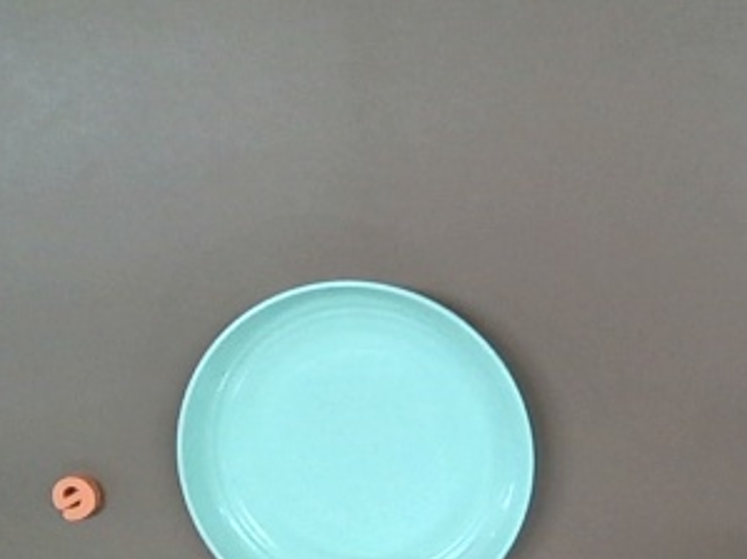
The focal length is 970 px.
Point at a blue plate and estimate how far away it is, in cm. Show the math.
Pixel: (353, 425)
Edges: (178, 455), (533, 455)
Size in the image = 533 - 178 = 355 px
True size: about 19.8 cm
Depth = focal length * true size / size in the image = 970 * 19.8 / 355 = 54.1 cm
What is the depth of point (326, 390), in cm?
54.7
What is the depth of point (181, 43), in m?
0.516
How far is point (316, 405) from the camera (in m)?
0.549
